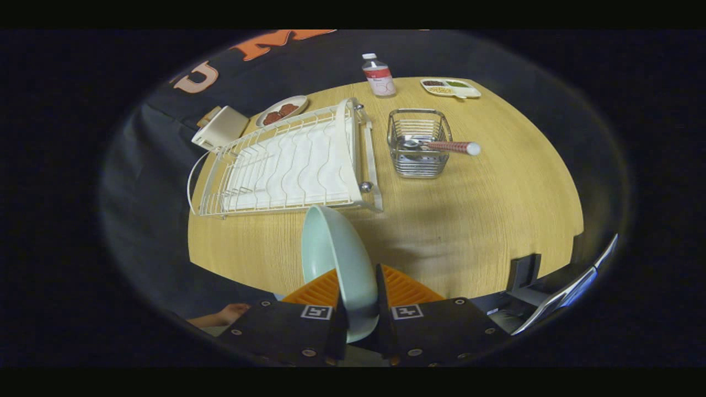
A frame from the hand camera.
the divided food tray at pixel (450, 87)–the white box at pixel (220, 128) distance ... 70.1 centimeters
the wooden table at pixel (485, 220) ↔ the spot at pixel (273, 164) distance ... 44.1 centimeters
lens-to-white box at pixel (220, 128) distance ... 41.8 centimeters
